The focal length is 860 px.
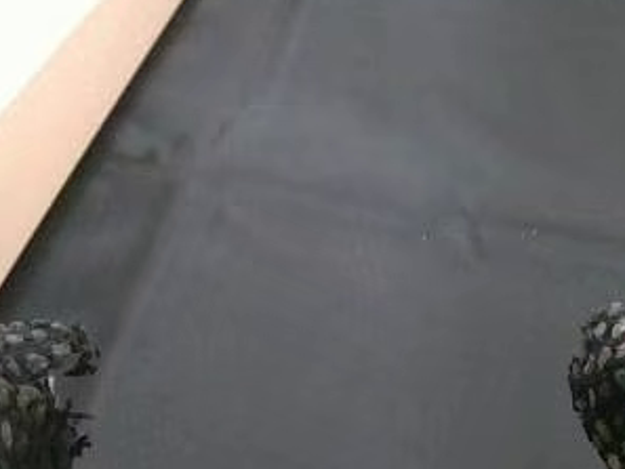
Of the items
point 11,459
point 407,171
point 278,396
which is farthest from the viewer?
point 407,171

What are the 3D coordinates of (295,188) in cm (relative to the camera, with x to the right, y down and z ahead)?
(-0.6, -1.4, 27.8)

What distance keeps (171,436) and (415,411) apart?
6.1 cm

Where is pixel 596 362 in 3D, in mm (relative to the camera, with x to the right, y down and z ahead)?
(32, 15, 96)

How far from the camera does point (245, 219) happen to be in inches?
10.28

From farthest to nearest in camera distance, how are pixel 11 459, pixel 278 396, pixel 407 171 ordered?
pixel 407 171, pixel 278 396, pixel 11 459

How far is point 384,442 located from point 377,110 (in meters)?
0.161

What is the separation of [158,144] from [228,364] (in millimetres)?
102

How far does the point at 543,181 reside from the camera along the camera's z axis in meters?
0.304

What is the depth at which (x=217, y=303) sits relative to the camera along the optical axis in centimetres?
23.0

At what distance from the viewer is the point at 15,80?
22.2 cm

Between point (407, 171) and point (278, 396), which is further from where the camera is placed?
point (407, 171)

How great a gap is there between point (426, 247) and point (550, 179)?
67 millimetres

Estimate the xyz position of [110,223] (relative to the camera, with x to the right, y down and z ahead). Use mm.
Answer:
(-60, -3, 248)

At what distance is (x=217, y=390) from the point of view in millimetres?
206

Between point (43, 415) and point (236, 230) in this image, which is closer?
point (43, 415)

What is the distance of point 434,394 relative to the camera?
21.5 cm

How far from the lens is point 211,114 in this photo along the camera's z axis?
307 millimetres

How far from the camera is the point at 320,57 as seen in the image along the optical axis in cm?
35.7

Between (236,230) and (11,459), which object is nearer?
(11,459)

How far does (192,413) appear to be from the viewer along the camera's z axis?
0.199 metres

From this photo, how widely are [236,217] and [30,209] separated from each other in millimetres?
67
